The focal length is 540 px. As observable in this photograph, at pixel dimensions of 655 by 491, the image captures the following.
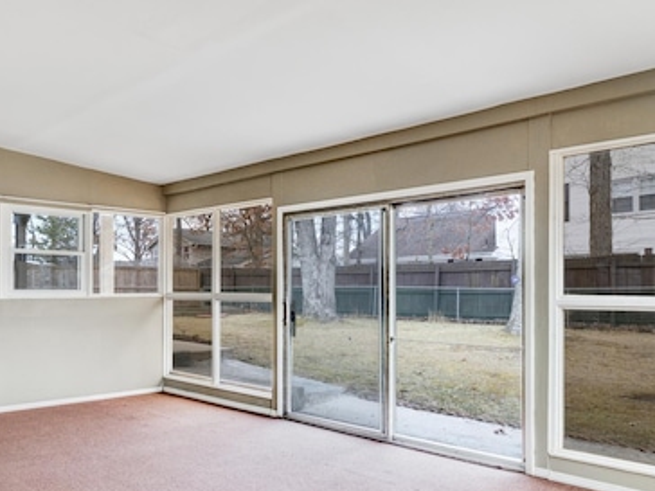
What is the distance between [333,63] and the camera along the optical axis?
11.5ft

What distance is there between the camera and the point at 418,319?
15.0 feet

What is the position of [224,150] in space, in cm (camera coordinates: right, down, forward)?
(-101, -90, 523)

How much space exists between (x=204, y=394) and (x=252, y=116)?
3.30 meters

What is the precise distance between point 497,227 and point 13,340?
15.7 feet

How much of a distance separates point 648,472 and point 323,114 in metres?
3.22

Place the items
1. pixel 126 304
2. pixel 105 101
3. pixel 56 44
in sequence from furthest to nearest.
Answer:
pixel 126 304 > pixel 105 101 > pixel 56 44

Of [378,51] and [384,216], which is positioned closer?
[378,51]

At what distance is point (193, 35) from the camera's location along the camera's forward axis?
3.21m

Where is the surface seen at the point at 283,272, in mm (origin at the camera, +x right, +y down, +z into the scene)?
(-460, 281, 5404)

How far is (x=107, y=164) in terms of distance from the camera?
584cm

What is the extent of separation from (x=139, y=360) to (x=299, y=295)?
94.8 inches

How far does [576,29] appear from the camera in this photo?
122 inches

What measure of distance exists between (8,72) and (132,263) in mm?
2970

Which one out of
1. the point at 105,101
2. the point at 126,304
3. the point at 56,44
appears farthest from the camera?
the point at 126,304

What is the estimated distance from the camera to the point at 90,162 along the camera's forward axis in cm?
580

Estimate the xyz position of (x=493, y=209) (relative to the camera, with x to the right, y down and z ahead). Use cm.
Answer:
(122, -25, 429)

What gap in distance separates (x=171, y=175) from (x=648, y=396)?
16.2ft

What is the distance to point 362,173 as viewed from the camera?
16.1 ft

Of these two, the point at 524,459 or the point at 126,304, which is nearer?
the point at 524,459

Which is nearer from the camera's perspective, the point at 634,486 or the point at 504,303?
the point at 634,486

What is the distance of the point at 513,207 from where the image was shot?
418 centimetres

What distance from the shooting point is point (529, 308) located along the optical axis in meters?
3.91
